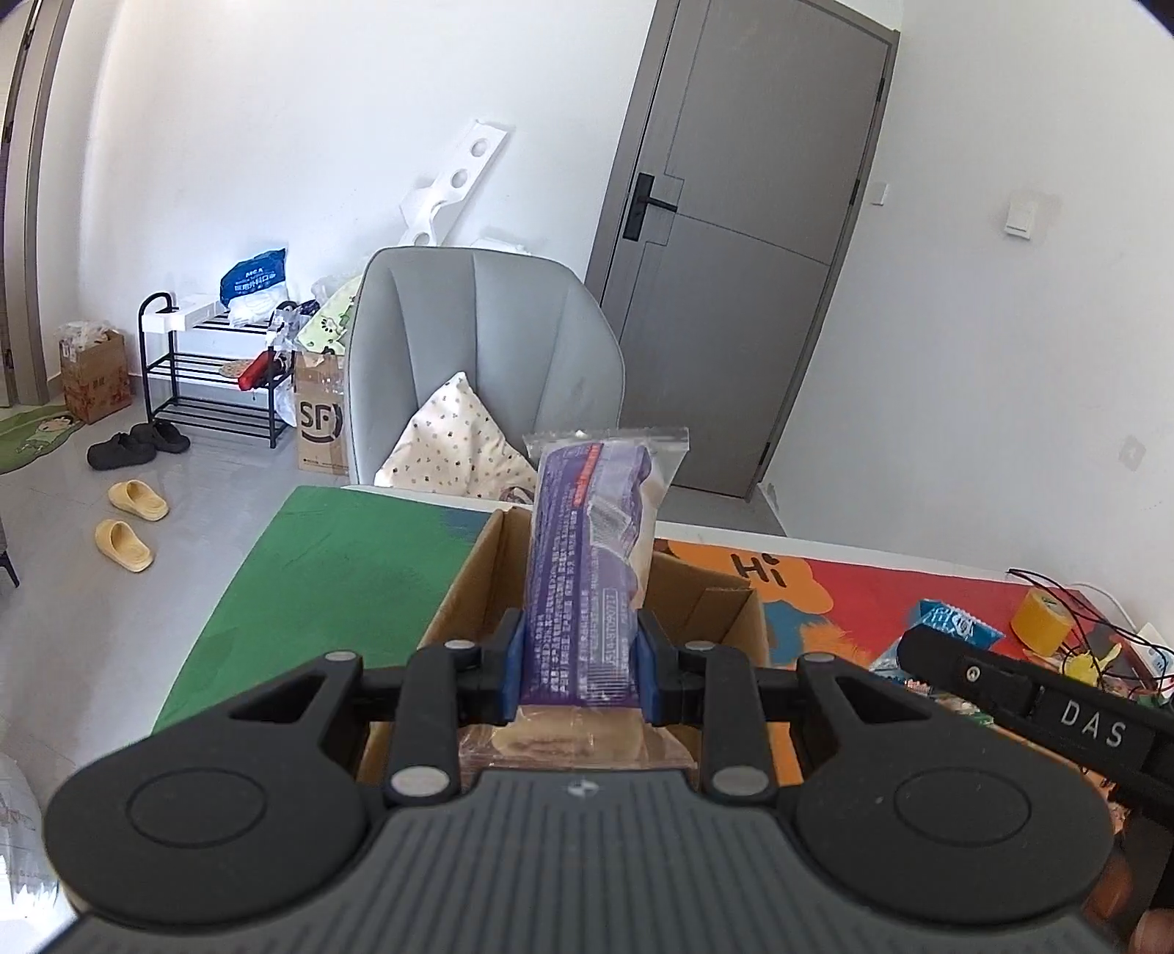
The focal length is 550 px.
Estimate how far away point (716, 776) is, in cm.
6.1
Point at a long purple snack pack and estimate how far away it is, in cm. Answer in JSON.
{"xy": [588, 508], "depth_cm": 15.3}
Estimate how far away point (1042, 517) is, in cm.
78.2
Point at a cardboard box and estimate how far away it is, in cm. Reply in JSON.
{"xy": [315, 372], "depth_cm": 144.6}
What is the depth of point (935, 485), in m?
1.126
